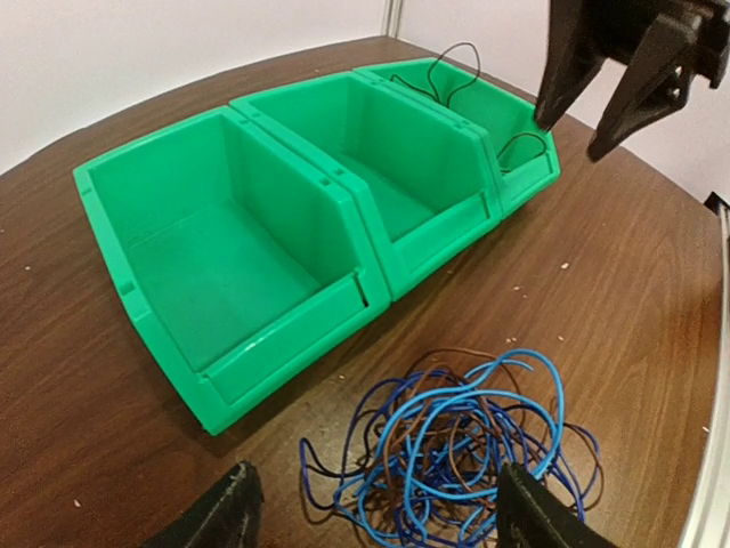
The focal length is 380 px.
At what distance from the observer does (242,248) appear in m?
0.260

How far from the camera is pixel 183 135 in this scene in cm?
22.6

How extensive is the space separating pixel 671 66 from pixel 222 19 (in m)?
0.564

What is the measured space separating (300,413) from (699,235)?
1.688ft

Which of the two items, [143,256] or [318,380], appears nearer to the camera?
[318,380]

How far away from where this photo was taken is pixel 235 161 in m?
0.255

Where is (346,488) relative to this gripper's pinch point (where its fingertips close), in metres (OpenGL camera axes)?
(-0.015, -0.049, -0.082)

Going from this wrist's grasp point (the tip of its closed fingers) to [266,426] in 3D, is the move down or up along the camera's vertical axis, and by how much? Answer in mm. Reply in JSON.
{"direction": "down", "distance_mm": 22}

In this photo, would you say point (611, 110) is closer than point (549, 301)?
Yes

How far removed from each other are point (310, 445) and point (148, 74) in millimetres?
518

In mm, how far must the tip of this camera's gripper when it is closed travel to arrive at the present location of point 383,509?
97

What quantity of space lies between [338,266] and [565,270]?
0.638 feet

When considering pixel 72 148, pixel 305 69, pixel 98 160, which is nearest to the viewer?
pixel 98 160

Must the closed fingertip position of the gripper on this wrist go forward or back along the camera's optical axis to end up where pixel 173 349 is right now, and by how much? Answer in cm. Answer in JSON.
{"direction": "forward", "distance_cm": 5.1}

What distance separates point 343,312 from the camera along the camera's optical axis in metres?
0.198

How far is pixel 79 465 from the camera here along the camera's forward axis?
15.5 centimetres

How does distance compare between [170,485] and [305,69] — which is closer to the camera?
[170,485]

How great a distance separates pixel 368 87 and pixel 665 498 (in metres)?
0.378

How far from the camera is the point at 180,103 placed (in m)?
0.407

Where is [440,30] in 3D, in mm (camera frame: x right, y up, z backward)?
(131, 503, -636)

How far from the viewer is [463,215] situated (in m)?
0.251

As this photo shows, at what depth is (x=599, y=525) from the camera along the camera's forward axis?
0.549 ft

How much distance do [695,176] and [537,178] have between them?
1.408ft

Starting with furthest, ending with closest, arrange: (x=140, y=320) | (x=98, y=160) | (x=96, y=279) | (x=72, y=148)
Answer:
(x=72, y=148), (x=96, y=279), (x=98, y=160), (x=140, y=320)

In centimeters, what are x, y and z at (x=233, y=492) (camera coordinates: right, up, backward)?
(-3.2, -4.7, -7.6)

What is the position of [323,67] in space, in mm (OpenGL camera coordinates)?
(-76, 325, -508)

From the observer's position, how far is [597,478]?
0.186 metres
